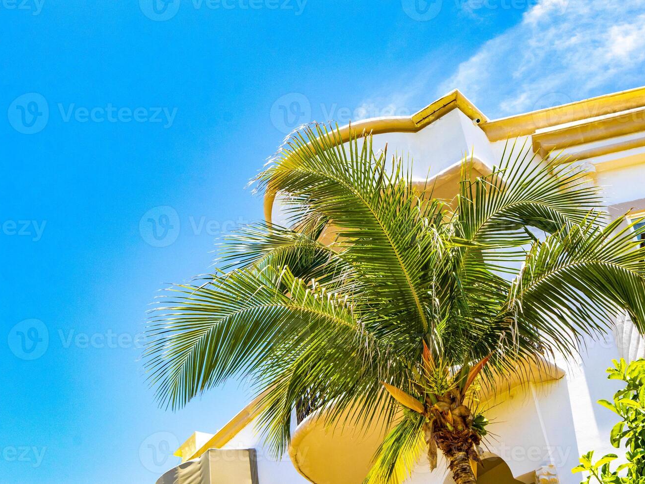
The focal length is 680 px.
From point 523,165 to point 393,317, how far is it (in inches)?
191

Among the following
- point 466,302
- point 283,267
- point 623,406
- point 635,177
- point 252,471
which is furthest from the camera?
point 252,471

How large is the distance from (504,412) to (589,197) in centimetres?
293

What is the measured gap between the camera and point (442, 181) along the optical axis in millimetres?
10111

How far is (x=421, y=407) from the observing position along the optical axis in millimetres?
6563

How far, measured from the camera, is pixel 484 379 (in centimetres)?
882

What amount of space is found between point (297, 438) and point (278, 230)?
3456 millimetres

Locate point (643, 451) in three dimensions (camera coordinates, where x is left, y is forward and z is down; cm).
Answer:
(-212, 451, 138)

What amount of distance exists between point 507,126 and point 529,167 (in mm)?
790

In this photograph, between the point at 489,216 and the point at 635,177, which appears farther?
the point at 635,177

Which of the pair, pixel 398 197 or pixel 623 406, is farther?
pixel 398 197

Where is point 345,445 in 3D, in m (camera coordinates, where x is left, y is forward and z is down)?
(-0.34, 10.06, 2.99)

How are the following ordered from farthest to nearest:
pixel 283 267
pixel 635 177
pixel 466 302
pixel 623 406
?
pixel 635 177
pixel 283 267
pixel 466 302
pixel 623 406

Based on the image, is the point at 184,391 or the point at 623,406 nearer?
the point at 623,406

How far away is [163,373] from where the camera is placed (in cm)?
672

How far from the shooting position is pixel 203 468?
44.3ft

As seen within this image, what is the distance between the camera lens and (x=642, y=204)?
9571mm

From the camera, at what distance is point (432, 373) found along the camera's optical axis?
21.3 ft

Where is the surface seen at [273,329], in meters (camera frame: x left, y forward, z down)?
(0.48, 6.74, 0.86)

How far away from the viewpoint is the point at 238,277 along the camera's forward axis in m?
6.79

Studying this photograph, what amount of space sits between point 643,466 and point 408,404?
2380mm

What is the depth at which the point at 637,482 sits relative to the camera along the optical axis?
4536 millimetres

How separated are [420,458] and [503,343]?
3.13 meters
